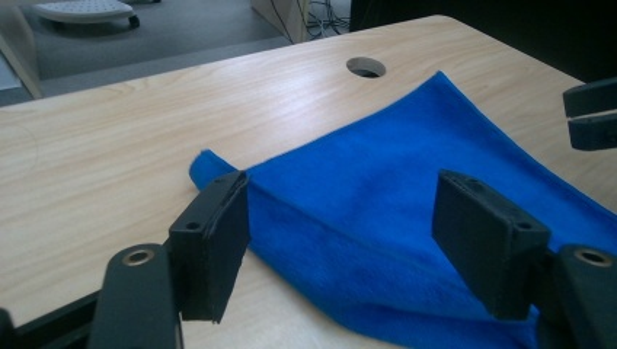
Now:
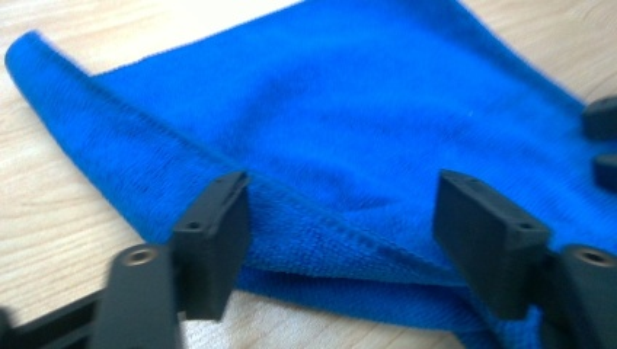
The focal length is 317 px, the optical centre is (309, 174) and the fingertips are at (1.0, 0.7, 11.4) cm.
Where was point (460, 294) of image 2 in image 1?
[511, 334]
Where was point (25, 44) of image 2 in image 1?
[201, 157]
